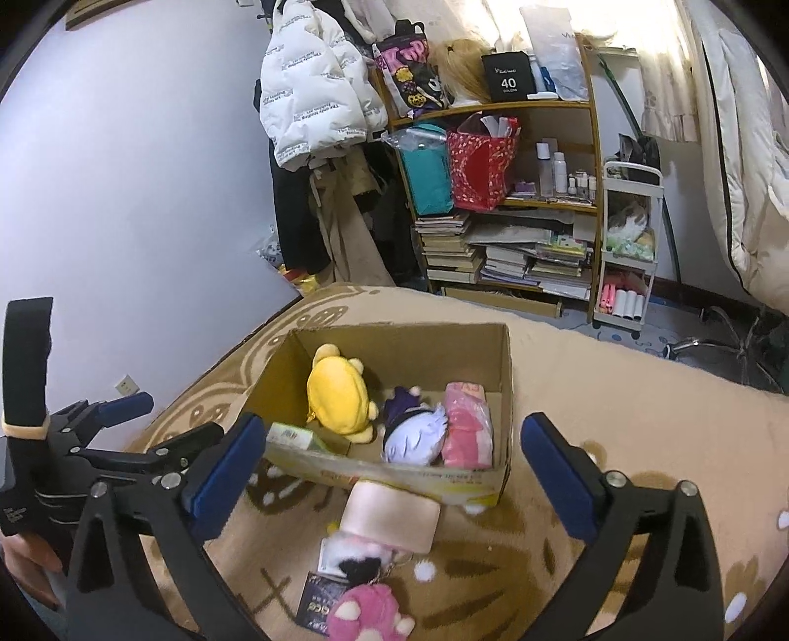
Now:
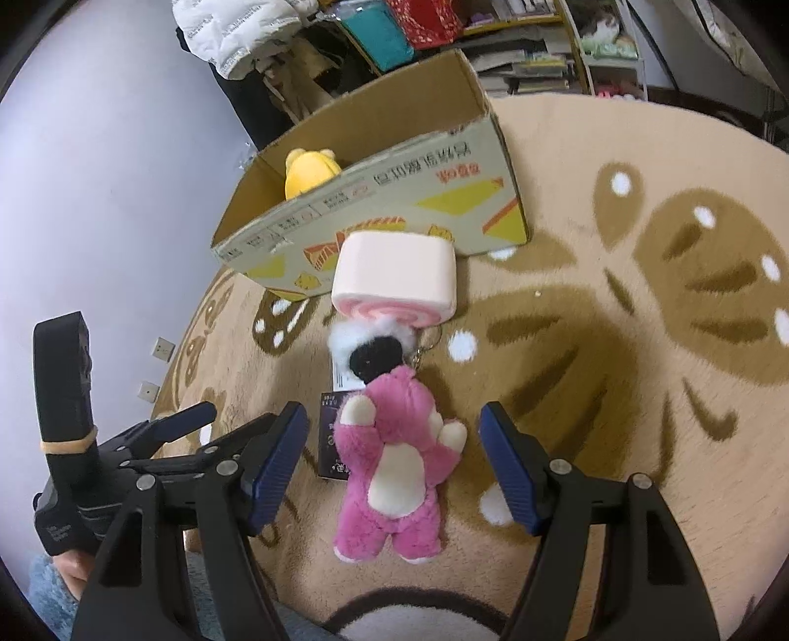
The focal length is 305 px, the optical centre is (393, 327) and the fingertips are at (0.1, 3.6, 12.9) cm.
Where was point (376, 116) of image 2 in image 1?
[411, 350]
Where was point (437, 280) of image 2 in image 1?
[422, 536]
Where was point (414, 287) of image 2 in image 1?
[404, 540]
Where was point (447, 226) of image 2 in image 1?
[440, 494]
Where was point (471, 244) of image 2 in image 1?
[453, 502]
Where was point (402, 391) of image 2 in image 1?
[381, 603]
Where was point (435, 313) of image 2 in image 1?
[413, 552]
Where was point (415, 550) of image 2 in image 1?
out of view
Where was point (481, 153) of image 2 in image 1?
[488, 480]
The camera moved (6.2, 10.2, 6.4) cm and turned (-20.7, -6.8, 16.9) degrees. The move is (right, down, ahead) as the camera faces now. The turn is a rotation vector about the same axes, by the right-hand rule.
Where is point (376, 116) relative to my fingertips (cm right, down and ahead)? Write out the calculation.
Match in image 1: (411, 350)
Lens distortion: too large to triangulate
Estimated depth ~ 24.3 cm
Right of the camera ~ -1.6 cm
Down from the camera ~ -20.3 cm
Offset = (right, down, depth) - fingertips = (-1.6, -20.3, 24.3) - (0.1, 3.6, 12.9) = (-1.7, -23.9, 11.4) cm
If I closed now, would that point be between the fingertips? no
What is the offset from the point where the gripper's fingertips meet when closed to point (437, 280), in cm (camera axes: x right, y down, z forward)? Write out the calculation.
Match in image 1: (422, 536)
Lens distortion: too large to triangulate
Estimated depth ~ 18.7 cm
Right of the camera = (x - centre x) * depth / focal length = (437 - 393) * 18.7 / 305 = 2.7 cm
Down from the camera = (y - centre y) * depth / focal length = (280 - 327) * 18.7 / 305 = -2.9 cm
Offset = (right, down, depth) - fingertips = (2.7, -2.9, 18.7) - (0.1, 3.6, 12.9) = (2.6, -6.5, 5.8) cm
If I closed now, would that point be between the fingertips? no
